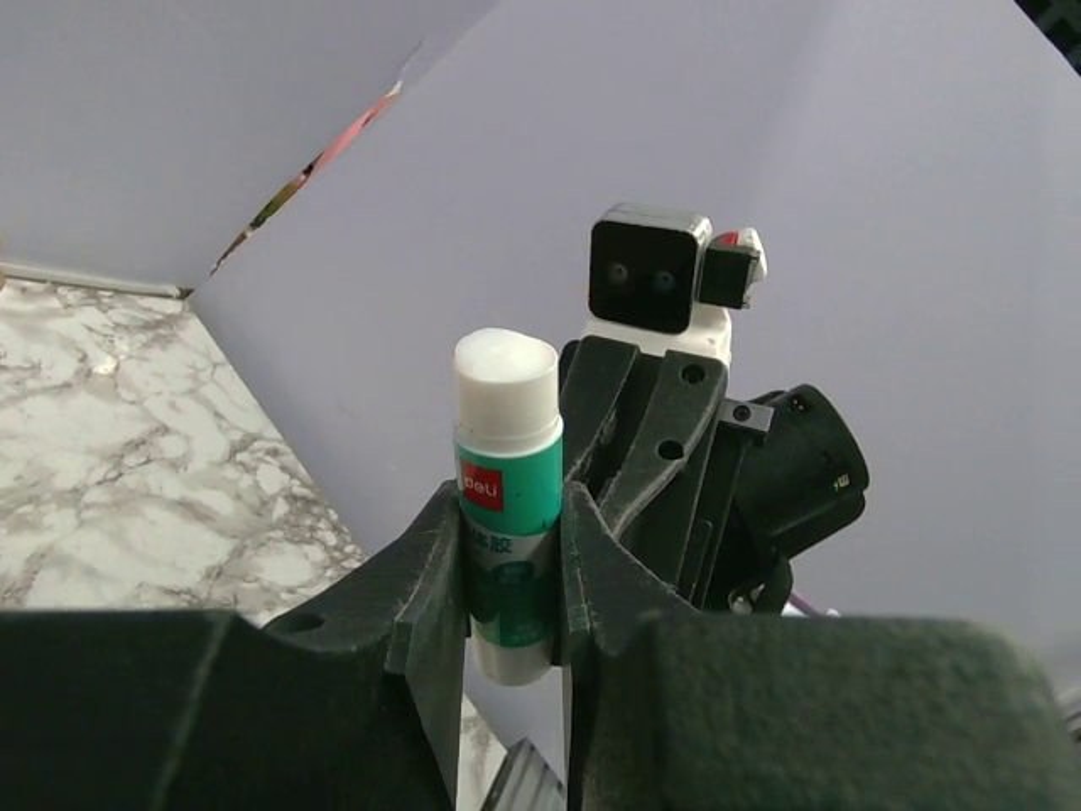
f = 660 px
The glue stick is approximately 1.8 cm in width.
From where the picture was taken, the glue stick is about 10.9 cm away.
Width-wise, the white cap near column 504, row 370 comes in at 1.6 cm.
